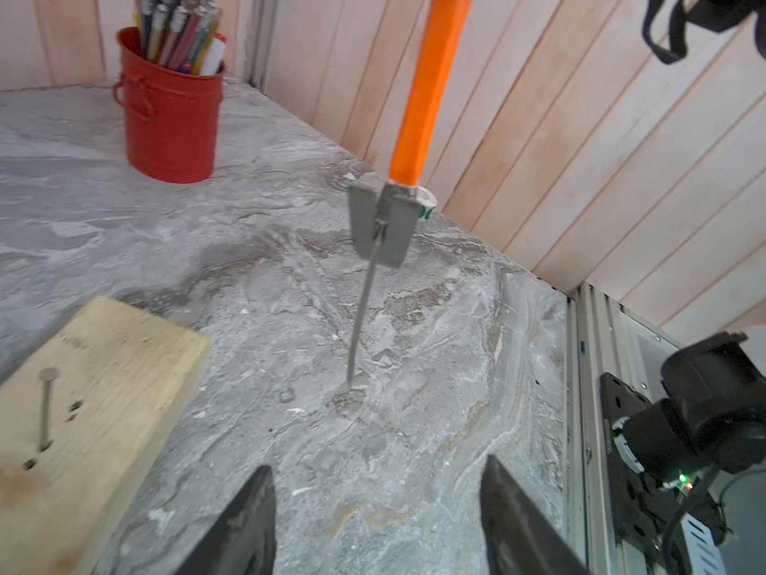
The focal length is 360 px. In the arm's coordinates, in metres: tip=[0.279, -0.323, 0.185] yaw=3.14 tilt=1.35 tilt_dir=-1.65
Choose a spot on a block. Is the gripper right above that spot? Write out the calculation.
Block: pixel (43, 416)
Spot straight below the gripper: below the picture
Gap right in the picture ≈ -0.133 m
Gap up in the picture ≈ 0.052 m
Picture right, in the arm's axes = (cos(yaw), sin(yaw)) = (cos(3.14), sin(3.14)) = (-1.000, 0.002)
Picture up, in the arm's axes = (-sin(yaw), cos(yaw)) = (-0.002, -1.000)
Move = gap right × picture right + gap up × picture up = -0.133 × (-1.000, 0.002) + 0.052 × (-0.002, -1.000) = (0.133, -0.052) m
Target = tip + move = (0.279, -0.323) + (0.133, -0.052) = (0.412, -0.375) m
Length of the move = √(0.133² + (-0.052)²) = 0.143 m
Lined up (within 0.02 m)? 0.143 ≥ 0.02, so no
